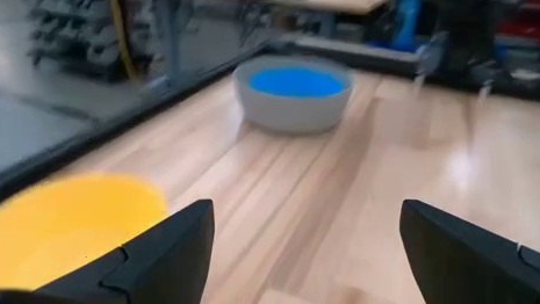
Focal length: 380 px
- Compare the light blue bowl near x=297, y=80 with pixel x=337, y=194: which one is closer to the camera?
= pixel x=337, y=194
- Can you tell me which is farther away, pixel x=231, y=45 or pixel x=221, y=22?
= pixel x=221, y=22
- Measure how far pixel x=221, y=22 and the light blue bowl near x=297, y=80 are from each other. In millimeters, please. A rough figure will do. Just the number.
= 4187
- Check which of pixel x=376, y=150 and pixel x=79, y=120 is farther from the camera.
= pixel x=79, y=120
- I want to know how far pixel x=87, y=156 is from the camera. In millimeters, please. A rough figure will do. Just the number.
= 404
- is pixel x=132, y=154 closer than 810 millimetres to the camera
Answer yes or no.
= yes
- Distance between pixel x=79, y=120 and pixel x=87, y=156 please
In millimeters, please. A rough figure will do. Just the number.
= 2166
